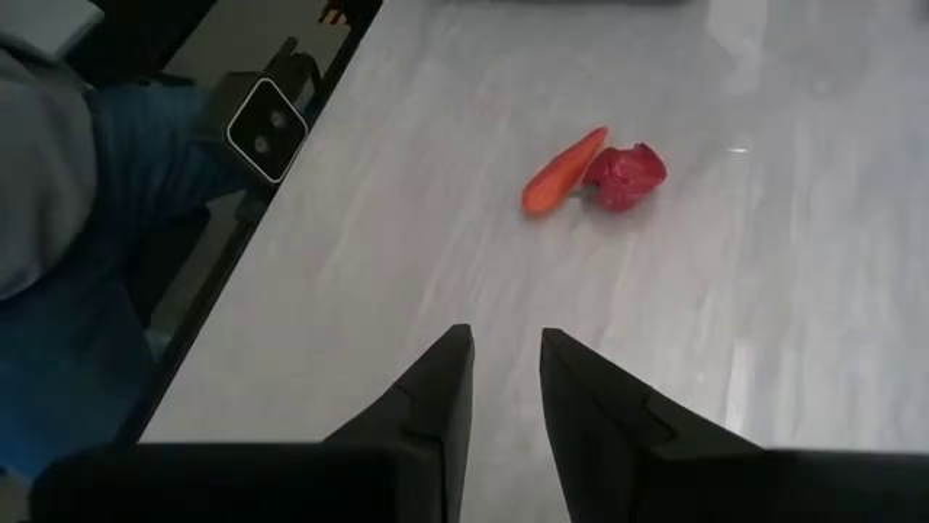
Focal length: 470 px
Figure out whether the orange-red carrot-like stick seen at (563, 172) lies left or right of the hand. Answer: Right
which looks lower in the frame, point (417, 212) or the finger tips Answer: The finger tips
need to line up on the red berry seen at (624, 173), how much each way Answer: Right: 5.5 cm, then up: 2.1 cm
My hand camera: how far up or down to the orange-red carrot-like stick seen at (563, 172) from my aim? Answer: Up: 1.9 cm
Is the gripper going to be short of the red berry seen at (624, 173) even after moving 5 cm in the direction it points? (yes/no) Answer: Yes
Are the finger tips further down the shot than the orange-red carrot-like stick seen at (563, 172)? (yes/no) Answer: Yes
